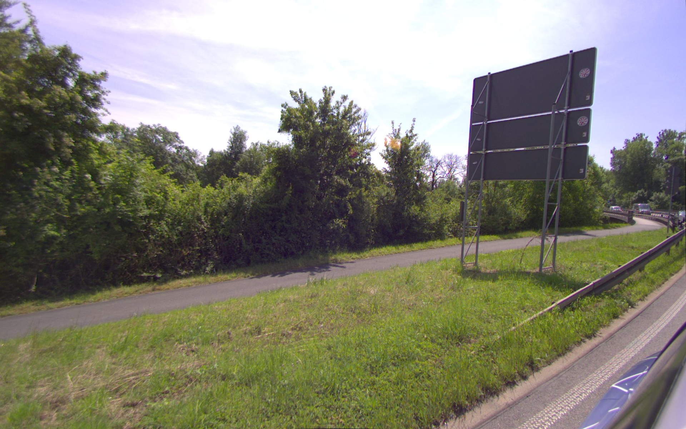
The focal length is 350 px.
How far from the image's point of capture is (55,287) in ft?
29.7

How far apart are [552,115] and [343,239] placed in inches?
326

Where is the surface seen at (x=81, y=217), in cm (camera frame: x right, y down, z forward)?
(-711, 20, 983)

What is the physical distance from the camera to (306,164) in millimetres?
13360

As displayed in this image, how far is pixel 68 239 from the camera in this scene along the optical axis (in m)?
9.60

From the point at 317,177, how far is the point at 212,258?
5.58 meters

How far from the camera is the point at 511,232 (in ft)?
70.5

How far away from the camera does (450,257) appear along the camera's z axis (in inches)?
460

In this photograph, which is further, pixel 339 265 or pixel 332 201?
pixel 332 201

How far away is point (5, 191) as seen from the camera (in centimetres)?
1018

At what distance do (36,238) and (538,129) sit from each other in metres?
12.9

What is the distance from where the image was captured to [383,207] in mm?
16167

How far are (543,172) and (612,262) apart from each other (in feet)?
8.25

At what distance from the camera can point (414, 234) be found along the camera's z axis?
17363mm

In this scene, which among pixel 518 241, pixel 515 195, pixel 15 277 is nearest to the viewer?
pixel 15 277

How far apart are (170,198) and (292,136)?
6.10 metres

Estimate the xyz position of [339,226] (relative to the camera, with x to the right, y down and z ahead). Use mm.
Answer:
(44, 591, 13983)

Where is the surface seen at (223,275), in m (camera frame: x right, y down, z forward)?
(-3.48, 1.88, 10.71)

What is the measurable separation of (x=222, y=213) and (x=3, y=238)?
548 cm

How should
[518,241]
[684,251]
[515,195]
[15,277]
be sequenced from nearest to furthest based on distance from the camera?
[15,277] → [684,251] → [518,241] → [515,195]

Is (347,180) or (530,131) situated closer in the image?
(530,131)

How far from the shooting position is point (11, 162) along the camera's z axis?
35.4 ft

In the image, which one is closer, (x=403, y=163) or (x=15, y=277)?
(x=15, y=277)
